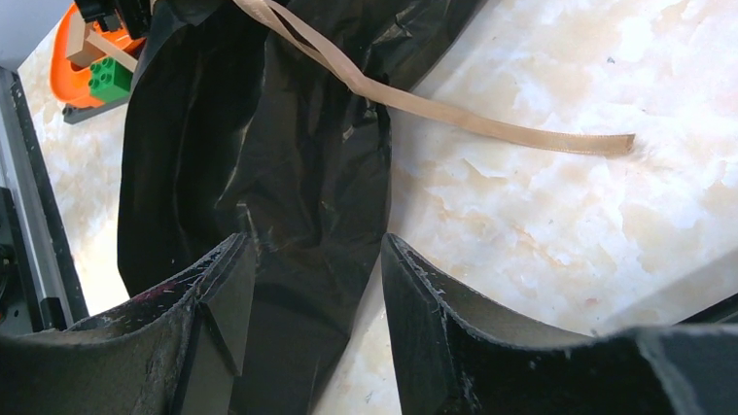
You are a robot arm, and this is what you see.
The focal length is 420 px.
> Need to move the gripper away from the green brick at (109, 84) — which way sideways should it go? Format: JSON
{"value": "right"}
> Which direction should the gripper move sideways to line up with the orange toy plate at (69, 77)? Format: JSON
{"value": "left"}
